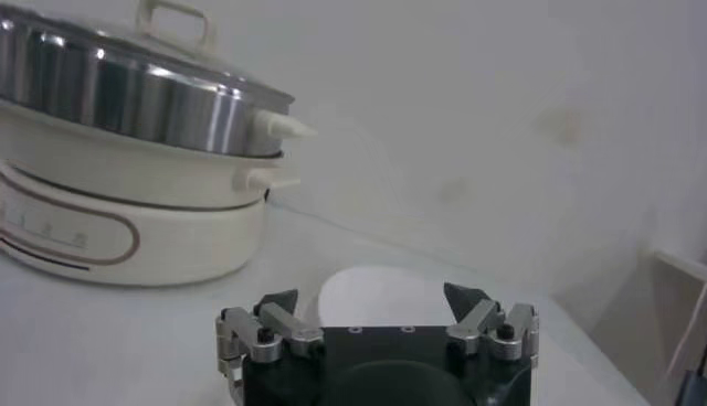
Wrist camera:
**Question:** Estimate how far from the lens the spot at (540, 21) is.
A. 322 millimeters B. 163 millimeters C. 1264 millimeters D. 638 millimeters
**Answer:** D. 638 millimeters

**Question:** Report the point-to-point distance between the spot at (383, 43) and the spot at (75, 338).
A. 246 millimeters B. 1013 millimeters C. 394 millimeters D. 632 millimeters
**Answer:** D. 632 millimeters

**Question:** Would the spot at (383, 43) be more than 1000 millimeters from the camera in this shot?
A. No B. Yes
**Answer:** A. No

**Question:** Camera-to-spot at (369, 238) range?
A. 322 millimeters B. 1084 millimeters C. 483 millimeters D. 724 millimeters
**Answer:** D. 724 millimeters

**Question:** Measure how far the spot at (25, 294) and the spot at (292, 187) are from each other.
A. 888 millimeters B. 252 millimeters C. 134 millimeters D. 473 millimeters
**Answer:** D. 473 millimeters

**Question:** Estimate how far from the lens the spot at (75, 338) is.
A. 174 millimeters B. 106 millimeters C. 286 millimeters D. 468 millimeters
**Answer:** C. 286 millimeters

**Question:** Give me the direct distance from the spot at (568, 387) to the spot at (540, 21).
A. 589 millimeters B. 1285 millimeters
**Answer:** A. 589 millimeters

